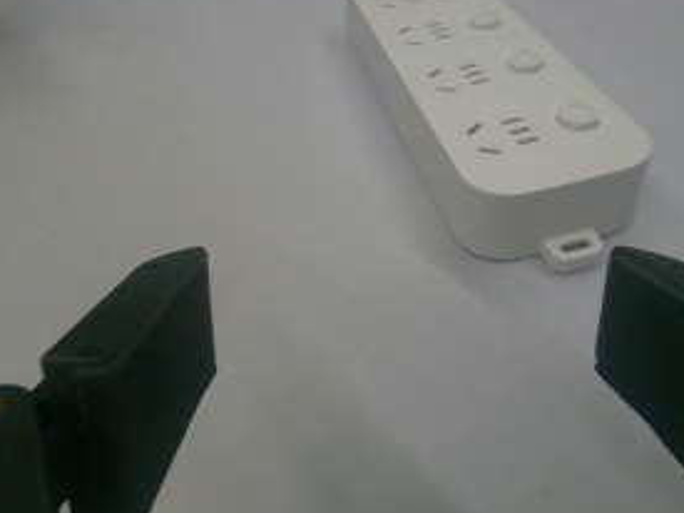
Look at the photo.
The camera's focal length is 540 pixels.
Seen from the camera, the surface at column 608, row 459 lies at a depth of 5.6 inches.
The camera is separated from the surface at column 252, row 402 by 6.4 inches.
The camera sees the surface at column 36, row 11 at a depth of 15.2 inches.
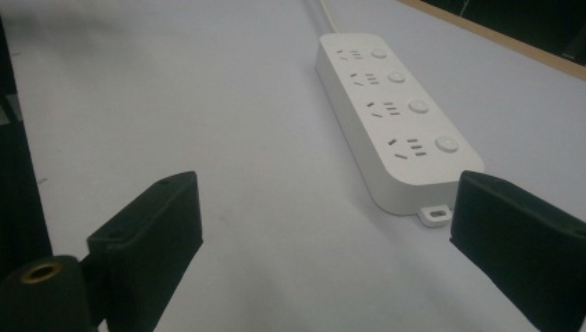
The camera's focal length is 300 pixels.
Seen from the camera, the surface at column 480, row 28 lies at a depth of 18.8 inches.
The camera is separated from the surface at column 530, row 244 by 2.8 inches.
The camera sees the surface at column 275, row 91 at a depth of 11.1 inches.
